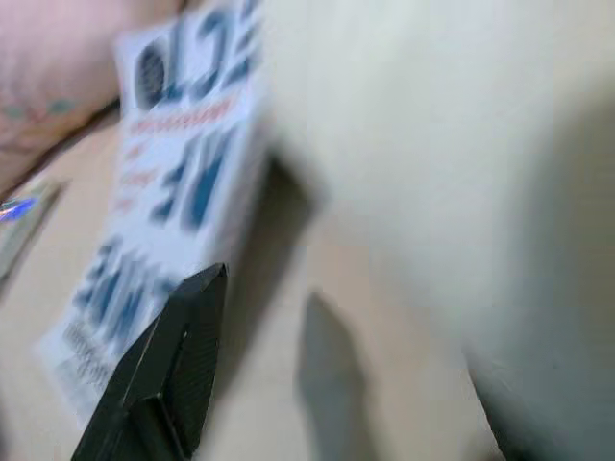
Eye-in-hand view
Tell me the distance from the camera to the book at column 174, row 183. 16.4cm
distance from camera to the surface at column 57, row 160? 45.2cm
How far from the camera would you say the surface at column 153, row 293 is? 14.9cm
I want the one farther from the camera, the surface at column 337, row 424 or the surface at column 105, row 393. the surface at column 337, row 424
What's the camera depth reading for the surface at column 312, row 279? 13.0cm
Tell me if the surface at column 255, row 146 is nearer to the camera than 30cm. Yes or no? yes
